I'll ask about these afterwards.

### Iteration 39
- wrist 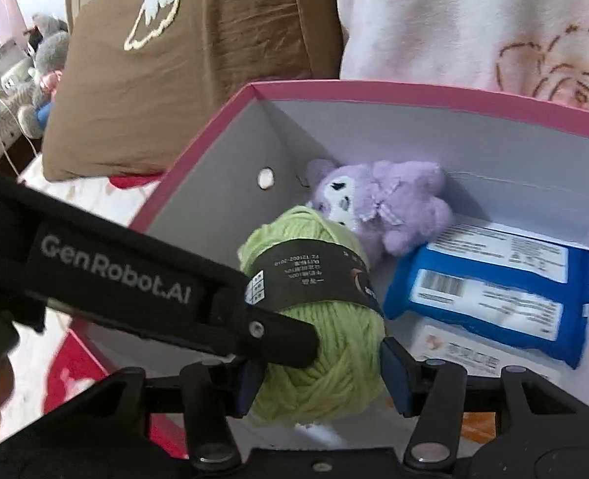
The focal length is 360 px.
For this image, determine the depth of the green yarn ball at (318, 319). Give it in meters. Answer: 0.130
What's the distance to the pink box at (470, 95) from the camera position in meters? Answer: 0.160
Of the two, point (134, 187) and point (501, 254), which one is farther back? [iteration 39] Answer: point (134, 187)

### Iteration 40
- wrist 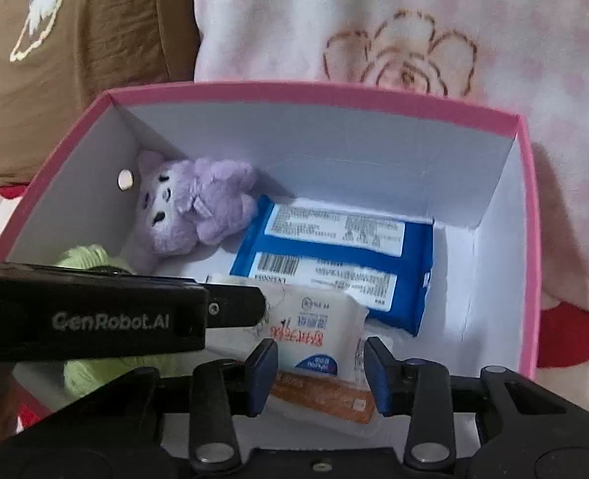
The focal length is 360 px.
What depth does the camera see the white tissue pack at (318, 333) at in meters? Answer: 0.164
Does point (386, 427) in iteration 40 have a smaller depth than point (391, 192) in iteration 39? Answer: yes
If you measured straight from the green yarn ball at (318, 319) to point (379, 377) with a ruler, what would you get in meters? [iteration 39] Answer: 0.032
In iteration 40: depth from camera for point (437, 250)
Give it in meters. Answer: 0.230
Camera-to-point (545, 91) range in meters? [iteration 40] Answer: 0.154
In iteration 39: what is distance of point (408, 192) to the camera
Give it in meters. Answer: 0.216
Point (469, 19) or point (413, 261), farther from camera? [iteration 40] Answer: point (413, 261)
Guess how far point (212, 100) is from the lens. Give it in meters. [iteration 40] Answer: 0.215
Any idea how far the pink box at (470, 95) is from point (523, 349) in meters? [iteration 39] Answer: 0.133
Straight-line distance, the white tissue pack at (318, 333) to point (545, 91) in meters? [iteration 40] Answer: 0.178
